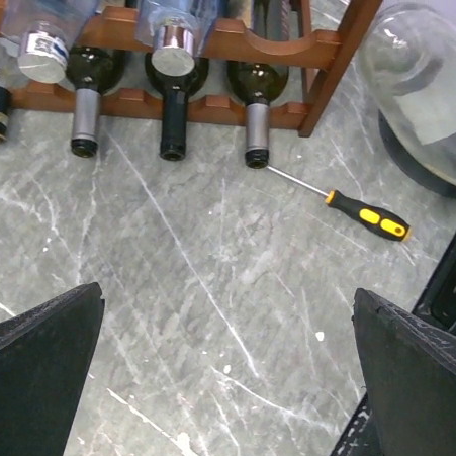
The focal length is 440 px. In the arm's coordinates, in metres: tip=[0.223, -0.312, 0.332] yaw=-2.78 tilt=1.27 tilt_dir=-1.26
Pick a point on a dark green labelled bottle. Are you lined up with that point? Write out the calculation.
Dark green labelled bottle: at (175, 86)
Going straight down, the gripper lands at: (189, 376)
Error right in the picture ≈ -0.036 m
Error up in the picture ≈ 0.300 m
Picture right, in the arm's axes = (cos(yaw), sin(yaw)) = (cos(-2.78), sin(-2.78)) = (-0.935, -0.354)
Picture up, in the arm's axes = (-sin(yaw), cos(yaw)) = (0.354, -0.935)
Move = error right × picture right + error up × picture up = -0.036 × (-0.935, -0.354) + 0.300 × (0.354, -0.935) = (0.140, -0.268) m
Target = tip + move = (0.223, -0.312) + (0.140, -0.268) = (0.363, -0.580) m
Length of the move = √(0.140² + (-0.268)²) = 0.302 m
Lined up (within 0.02 m)? 0.302 ≥ 0.02, so no
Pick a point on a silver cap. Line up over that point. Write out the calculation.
Silver cap: at (172, 58)
Going straight down, the gripper lands at: (189, 376)
Error right in the picture ≈ -0.034 m
Error up in the picture ≈ 0.231 m
Picture right, in the arm's axes = (cos(yaw), sin(yaw)) = (cos(-2.78), sin(-2.78)) = (-0.935, -0.354)
Picture up, in the arm's axes = (-sin(yaw), cos(yaw)) = (0.354, -0.935)
Move = error right × picture right + error up × picture up = -0.034 × (-0.935, -0.354) + 0.231 × (0.354, -0.935) = (0.114, -0.204) m
Target = tip + move = (0.223, -0.312) + (0.114, -0.204) = (0.337, -0.516) m
Length of the move = √(0.114² + (-0.204)²) = 0.234 m
Lined up to begin with (within 0.02 m)? 0.234 ≥ 0.02, so no
